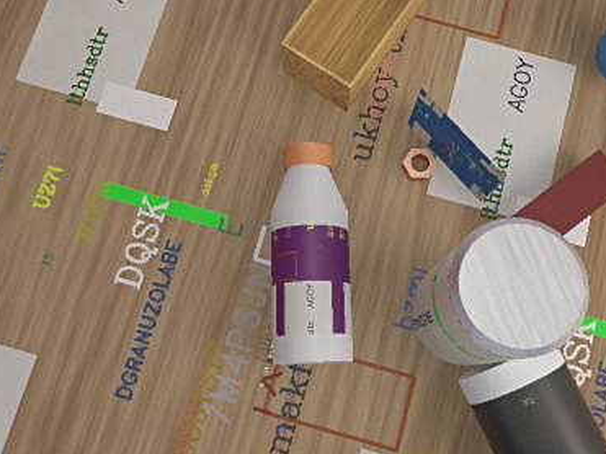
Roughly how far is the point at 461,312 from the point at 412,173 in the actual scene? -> 149 millimetres
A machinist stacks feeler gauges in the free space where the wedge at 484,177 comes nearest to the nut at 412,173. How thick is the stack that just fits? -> 5 millimetres
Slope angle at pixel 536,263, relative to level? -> 0 degrees
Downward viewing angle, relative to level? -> 77 degrees
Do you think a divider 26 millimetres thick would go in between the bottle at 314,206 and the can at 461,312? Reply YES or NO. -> YES
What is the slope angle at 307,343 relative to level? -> 7 degrees
